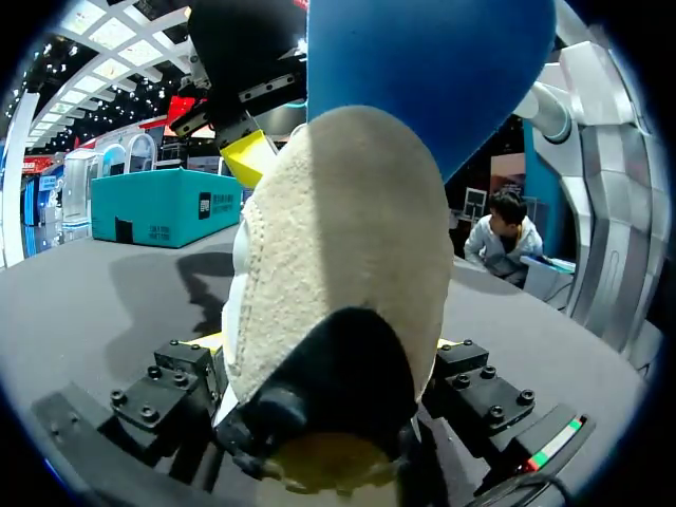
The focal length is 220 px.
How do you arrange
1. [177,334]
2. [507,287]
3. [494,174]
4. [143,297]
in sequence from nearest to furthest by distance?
[177,334]
[143,297]
[507,287]
[494,174]

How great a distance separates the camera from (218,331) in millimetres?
145

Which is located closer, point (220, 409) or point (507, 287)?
point (220, 409)

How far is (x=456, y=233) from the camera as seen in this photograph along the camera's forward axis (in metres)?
2.487

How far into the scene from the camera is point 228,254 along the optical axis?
1.106 ft

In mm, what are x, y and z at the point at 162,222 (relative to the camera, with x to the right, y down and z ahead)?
(-299, -54, 310)

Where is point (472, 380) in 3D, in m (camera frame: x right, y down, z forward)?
(0.054, 0.049, 0.062)

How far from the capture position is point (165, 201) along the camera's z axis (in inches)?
11.91

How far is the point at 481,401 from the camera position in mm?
47

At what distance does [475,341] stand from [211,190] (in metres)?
0.528

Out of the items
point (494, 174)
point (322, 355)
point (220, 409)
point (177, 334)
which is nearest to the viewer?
point (322, 355)

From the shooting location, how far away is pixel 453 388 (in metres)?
0.061

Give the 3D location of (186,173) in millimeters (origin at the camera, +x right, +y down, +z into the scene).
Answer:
(-253, -139, 314)

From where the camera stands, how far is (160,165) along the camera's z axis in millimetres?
4110

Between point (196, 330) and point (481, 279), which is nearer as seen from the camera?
point (196, 330)

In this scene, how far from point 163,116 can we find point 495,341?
22.407ft

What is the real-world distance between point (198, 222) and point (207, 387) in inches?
16.00

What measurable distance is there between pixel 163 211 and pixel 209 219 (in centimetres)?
13.9

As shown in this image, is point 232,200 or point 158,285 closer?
point 158,285

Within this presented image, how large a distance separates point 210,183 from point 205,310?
14.10 inches

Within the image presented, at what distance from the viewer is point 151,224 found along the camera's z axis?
0.308 m

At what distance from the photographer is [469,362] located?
73mm

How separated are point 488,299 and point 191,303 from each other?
0.354m
